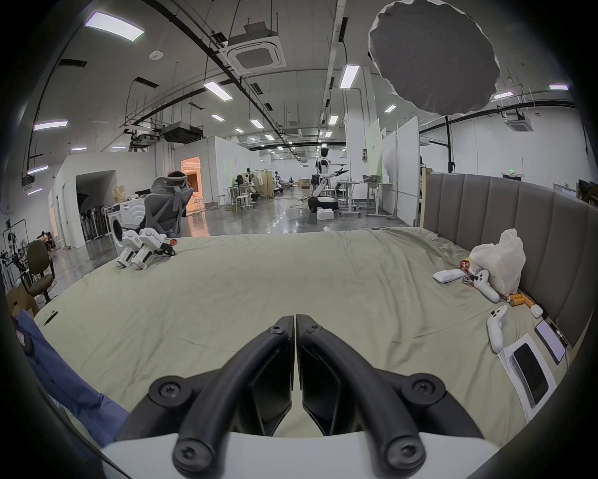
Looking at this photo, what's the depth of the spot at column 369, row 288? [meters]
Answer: 0.453 m
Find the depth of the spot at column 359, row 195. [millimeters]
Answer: 5003 mm
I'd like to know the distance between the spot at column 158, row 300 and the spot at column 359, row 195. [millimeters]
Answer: 5323 mm
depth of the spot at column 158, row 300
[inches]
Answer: 16.0 in
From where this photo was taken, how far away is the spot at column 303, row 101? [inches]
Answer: 224.8 in
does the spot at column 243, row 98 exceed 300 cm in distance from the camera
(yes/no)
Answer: yes
